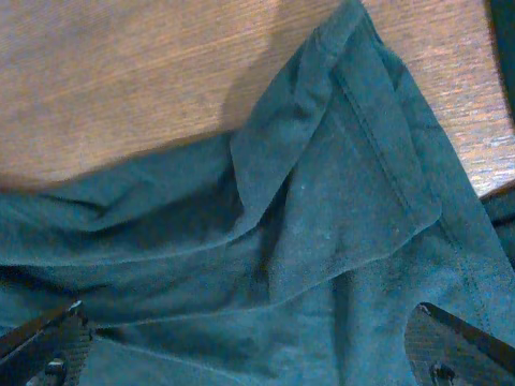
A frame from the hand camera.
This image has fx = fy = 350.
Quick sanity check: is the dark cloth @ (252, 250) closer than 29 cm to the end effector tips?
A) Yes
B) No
A

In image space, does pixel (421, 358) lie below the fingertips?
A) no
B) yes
B

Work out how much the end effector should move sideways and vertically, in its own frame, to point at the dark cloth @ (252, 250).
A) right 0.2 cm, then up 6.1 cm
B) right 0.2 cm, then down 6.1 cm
B

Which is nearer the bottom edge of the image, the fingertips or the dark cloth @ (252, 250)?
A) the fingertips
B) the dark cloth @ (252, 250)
A

